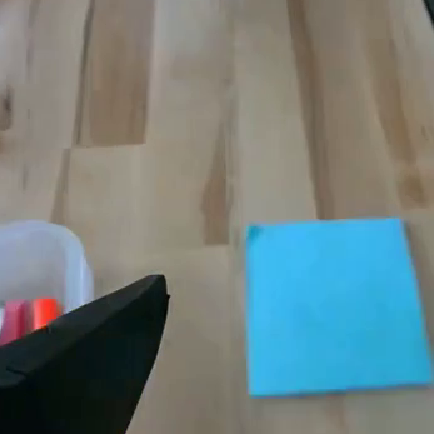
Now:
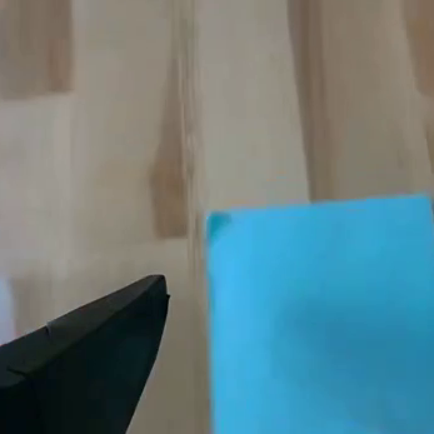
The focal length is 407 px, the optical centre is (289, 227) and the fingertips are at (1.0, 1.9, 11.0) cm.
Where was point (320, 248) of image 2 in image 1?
[328, 251]
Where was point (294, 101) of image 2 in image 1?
[306, 157]
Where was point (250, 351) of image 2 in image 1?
[277, 323]
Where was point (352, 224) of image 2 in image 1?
[349, 236]
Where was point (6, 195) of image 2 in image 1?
[91, 211]
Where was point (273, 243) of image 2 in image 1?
[294, 247]
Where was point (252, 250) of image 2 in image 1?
[279, 252]
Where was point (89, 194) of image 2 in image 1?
[154, 213]
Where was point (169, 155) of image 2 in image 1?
[215, 189]
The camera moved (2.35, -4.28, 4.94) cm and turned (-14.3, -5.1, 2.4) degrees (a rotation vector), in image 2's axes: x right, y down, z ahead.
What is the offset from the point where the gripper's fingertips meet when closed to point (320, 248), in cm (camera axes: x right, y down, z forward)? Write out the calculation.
Match in image 1: (328, 251)
Lens distortion: small
With the camera's turn undone = (328, 251) rotated by (14.3, 5.1, -2.4) degrees = (365, 146)
Disparity in y = 146 - 248 = -102 px
Pixels from centre = 146 - 227 = -81 px
Depth = (focal length * move down - pixels from centre * move ahead) / disparity = (407 * (-4.28) - (-81) * 4.94) / (-102) = (-1741.96 - (-400.14)) / (-102) = -1341.82 / (-102) = 13.2 cm
Right of the camera = (x - centre x) * depth / focal length = (320 - 289) * 13.2 / 407 = 1.0 cm
Down from the camera = (y - centre y) * depth / focal length = (248 - 227) * 13.2 / 407 = 0.7 cm
Offset = (right, down, depth) - fingertips = (1.0, 0.7, 13.2) - (1.0, 1.9, 11.0) = (0.0, -1.2, 2.2) cm
Between the fingers? no
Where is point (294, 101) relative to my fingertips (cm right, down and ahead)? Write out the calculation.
Match in image 1: (306, 157)
Lens distortion: small
With the camera's turn undone = (306, 157) rotated by (14.3, 5.1, -2.4) degrees = (340, 43)
Disparity in y = 43 - 101 = -58 px
Pixels from centre = 43 - 227 = -184 px
Depth = (focal length * move down - pixels from centre * move ahead) / disparity = (407 * (-4.28) - (-184) * 4.94) / (-58) = (-1741.96 - (-908.96)) / (-58) = -833 / (-58) = 14.4 cm
Right of the camera = (x - centre x) * depth / focal length = (294 - 289) * 14.4 / 407 = 0.2 cm
Down from the camera = (y - centre y) * depth / focal length = (101 - 227) * 14.4 / 407 = -4.5 cm
Offset = (right, down, depth) - fingertips = (0.2, -4.5, 14.4) - (1.0, 1.9, 11.0) = (-0.8, -6.4, 3.4) cm
Between the fingers? no
